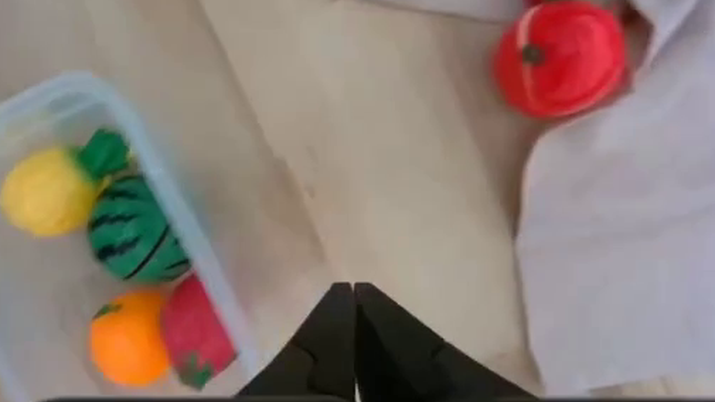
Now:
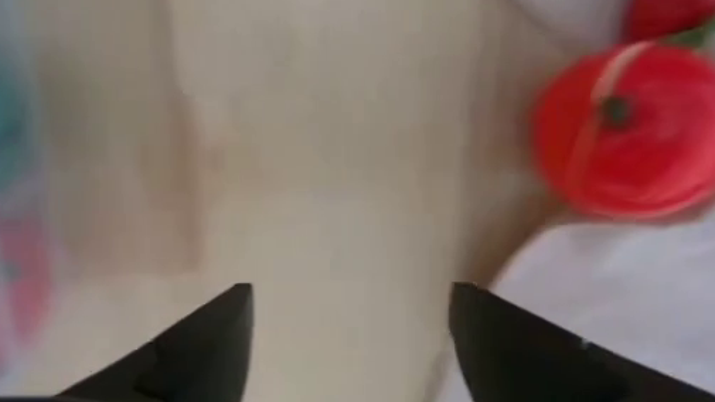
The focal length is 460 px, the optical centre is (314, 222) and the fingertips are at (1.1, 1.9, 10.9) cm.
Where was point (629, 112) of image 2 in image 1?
[541, 49]
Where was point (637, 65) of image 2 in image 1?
[535, 22]
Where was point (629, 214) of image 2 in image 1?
[577, 107]
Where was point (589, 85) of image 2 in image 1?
[513, 44]
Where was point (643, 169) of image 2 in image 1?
[566, 77]
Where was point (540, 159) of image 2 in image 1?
[508, 97]
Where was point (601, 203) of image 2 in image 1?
[557, 108]
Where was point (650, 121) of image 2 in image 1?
[556, 49]
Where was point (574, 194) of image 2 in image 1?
[539, 109]
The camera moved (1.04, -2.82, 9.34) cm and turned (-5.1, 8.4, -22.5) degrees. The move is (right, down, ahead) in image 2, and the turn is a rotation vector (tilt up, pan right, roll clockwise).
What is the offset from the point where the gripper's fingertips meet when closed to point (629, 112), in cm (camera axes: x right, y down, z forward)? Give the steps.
In image 1: (541, 49)
Lens distortion: small
Corrected for the turn = (541, 49) rotated by (5.1, -8.4, 22.5) degrees = (522, 100)
Shift in x = 522 − 629 = -107 px
Pixels from centre = 522 − 314 = 208 px
Depth = (focal length × move right − pixels from centre × move ahead) ÷ shift = (460 × 1.04 − 208 × 9.34) ÷ (-107) = (478.4 − 1942.72) ÷ (-107) = -1464.32 ÷ (-107) = 13.7 cm
Right of the camera = (x − centre x) × depth ÷ focal length = (629 − 314) × 13.7 ÷ 460 = 9.4 cm
Down from the camera = (y − centre y) × depth ÷ focal length = (112 − 222) × 13.7 ÷ 460 = -3.3 cm
Offset = (right, down, depth) − fingertips = (9.4, -3.3, 13.7) − (1.1, 1.9, 10.9) = (8.3, -5.2, 2.8) cm
Would the fingertips close on that exact spot? no
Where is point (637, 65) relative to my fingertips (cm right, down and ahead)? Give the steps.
In image 1: (535, 22)
Lens distortion: small
Corrected for the turn = (535, 22) rotated by (5.1, -8.4, 22.5) degrees = (528, 73)
Shift in x = 528 − 637 = -109 px
Pixels from centre = 528 − 314 = 214 px
Depth = (focal length × move right − pixels from centre × move ahead) ÷ shift = (460 × 1.04 − 214 × 9.34) ÷ (-109) = (478.4 − 1998.76) ÷ (-109) = -1520.36 ÷ (-109) = 13.9 cm
Right of the camera ≈ 9.9 cm
Down from the camera ≈ -4.8 cm
Offset = (right, down, depth) − fingertips = (9.9, -4.8, 13.9) − (1.1, 1.9, 10.9) = (8.8, -6.7, 3.0) cm
Would the fingertips close on that exact spot? no
